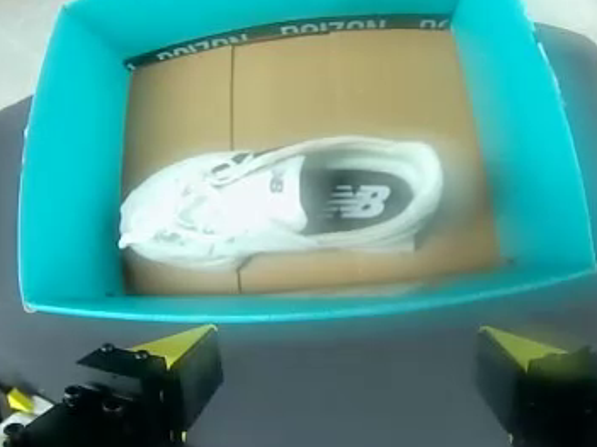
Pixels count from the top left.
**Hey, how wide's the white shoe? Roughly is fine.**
Approx. 7cm.

